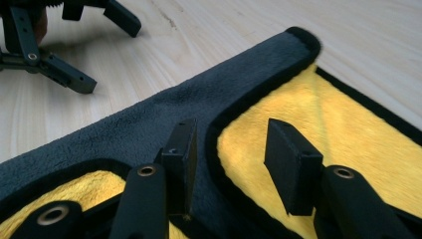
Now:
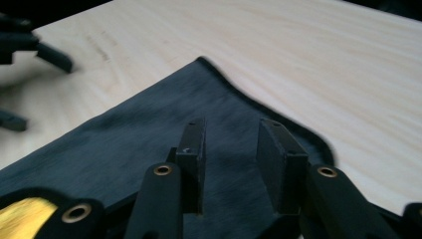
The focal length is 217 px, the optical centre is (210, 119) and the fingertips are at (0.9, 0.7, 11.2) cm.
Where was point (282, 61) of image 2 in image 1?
[388, 49]
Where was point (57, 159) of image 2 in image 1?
[130, 130]
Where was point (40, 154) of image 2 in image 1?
[110, 122]
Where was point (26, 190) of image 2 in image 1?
[98, 161]
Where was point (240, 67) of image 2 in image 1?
[335, 51]
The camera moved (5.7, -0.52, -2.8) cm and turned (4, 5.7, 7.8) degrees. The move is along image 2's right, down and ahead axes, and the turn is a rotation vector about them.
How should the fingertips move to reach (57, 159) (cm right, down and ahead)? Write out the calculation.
In image 1: (130, 130)
Lens distortion: small
Corrected for the turn = (130, 130) rotated by (-4, -5.7, -7.8) degrees = (107, 159)
Parallax in x = 107 - 57 = 50 px
Pixels from centre = 107 - 210 = -103 px
Depth = (focal length * move right - pixels from centre * move ahead) / parallax = (217 * 5.7 - (-103) * (-2.8)) / 50 = (1236.9 - 288.4) / 50 = 948.5 / 50 = 19.0 cm
Right of the camera ≈ -13.6 cm
Down from the camera ≈ 3.6 cm
Offset = (right, down, depth) - fingertips = (-13.6, 3.6, 19.0) - (0.9, 0.7, 11.2) = (-14.5, 2.9, 7.8) cm
Would closing now pinch that exact spot? no
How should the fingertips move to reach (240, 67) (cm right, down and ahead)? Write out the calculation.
In image 1: (335, 51)
Lens distortion: small
Corrected for the turn = (335, 51) rotated by (-4, -5.7, -7.8) degrees = (297, 56)
Parallax in x = 297 - 240 = 57 px
Pixels from centre = 297 - 210 = 87 px
Depth = (focal length * move right - pixels from centre * move ahead) / parallax = (217 * 5.7 - 87 * (-2.8)) / 57 = (1236.9 - (-243.6)) / 57 = 1480.5 / 57 = 26.0 cm
Right of the camera = (x - centre x) * depth / focal length = (240 - 210) * 26.0 / 217 = 3.6 cm
Down from the camera = (y - centre y) * depth / focal length = (67 - 119) * 26.0 / 217 = -6.2 cm
Offset = (right, down, depth) - fingertips = (3.6, -6.2, 26.0) - (0.9, 0.7, 11.2) = (2.7, -6.9, 14.8) cm
Would closing now pinch that exact spot? no
